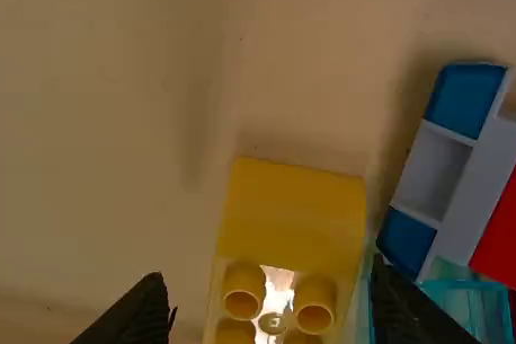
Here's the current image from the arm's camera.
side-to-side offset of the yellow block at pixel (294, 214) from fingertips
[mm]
Right: 5 mm.
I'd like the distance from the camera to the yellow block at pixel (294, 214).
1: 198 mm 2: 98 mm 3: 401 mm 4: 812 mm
2: 98 mm
